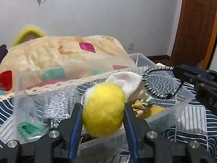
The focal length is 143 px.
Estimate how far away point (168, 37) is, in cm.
222.7
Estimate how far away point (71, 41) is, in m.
0.771
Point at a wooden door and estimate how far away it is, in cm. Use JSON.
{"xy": [199, 14], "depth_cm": 162.5}
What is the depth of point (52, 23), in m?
1.371
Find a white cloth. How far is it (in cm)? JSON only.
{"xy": [127, 80], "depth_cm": 21.7}
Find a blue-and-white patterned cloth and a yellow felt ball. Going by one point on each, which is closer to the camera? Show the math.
Blue-and-white patterned cloth: at (196, 130), depth ≈ 21.5 cm
Yellow felt ball: at (103, 109), depth ≈ 11.0 cm
Depths: 11.0 < 21.5
Closer to the camera: yellow felt ball
